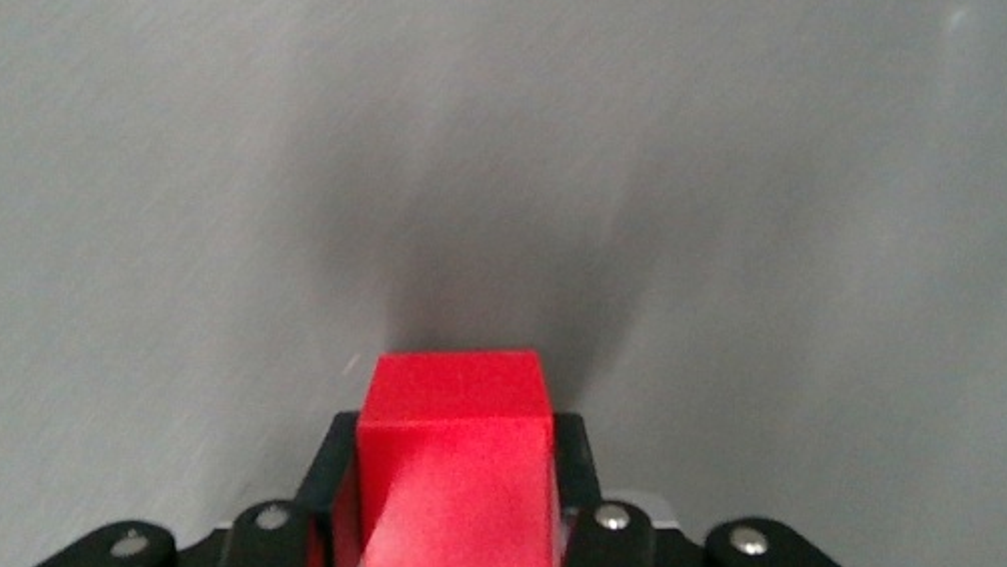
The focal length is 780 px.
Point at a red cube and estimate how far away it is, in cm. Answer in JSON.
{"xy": [455, 433], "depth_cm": 13.3}
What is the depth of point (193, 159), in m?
0.169
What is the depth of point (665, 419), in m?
0.188
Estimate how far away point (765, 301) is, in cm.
18.6
